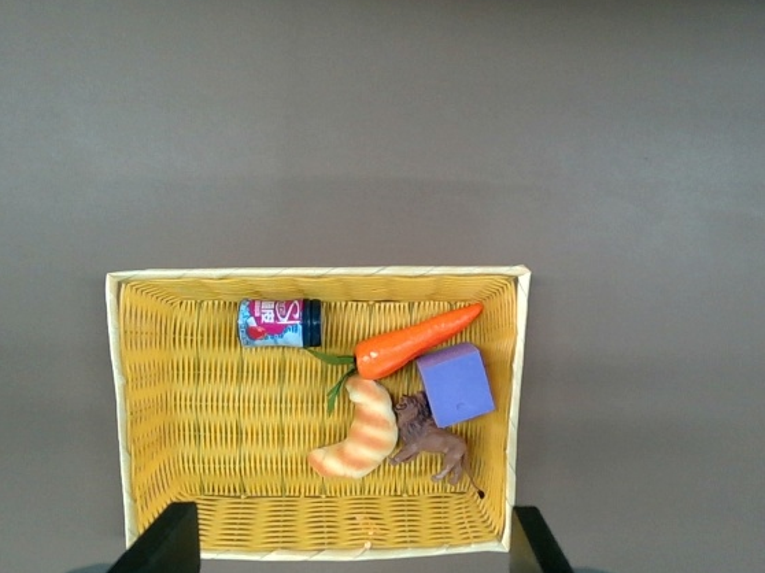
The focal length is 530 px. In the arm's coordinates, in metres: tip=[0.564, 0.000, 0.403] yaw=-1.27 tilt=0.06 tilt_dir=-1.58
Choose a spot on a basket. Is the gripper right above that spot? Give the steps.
Basket: pixel (222, 418)
Spot straight below the gripper: (361, 330)
Offset right in the image ≈ -0.150 m
Offset up in the image ≈ -0.093 m
Image right, in the arm's axes = (cos(yaw), sin(yaw)) = (cos(-1.27), sin(-1.27)) = (0.296, -0.955)
Image up, in the arm's axes = (-sin(yaw), cos(yaw)) = (0.955, 0.296)
Move = offset right · image right + offset up · image up = -0.150 · (0.296, -0.955) + (-0.093) · (0.955, 0.296) = (-0.133, 0.116) m
Goal = tip + move = (0.564, 0.000) + (-0.133, 0.116) = (0.431, 0.116) m
Distance to move = √((-0.133)² + 0.116²) = 0.176 m
Lined up (within 0.02 m)? 0.176 ≥ 0.02, so no
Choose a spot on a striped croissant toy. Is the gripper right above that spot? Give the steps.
Striped croissant toy: pixel (372, 437)
Spot straight below the gripper: (361, 330)
Offset right in the image ≈ 0.008 m
Offset up in the image ≈ -0.105 m
Image right, in the arm's axes = (cos(yaw), sin(yaw)) = (cos(-1.27), sin(-1.27)) = (0.296, -0.955)
Image up, in the arm's axes = (-sin(yaw), cos(yaw)) = (0.955, 0.296)
Move = offset right · image right + offset up · image up = 0.008 · (0.296, -0.955) + (-0.105) · (0.955, 0.296) = (-0.098, -0.039) m
Goal = tip + move = (0.564, 0.000) + (-0.098, -0.039) = (0.466, -0.039) m
Distance to move = √((-0.098)² + (-0.039)²) = 0.105 m
Lined up (within 0.02 m)? 0.105 ≥ 0.02, so no
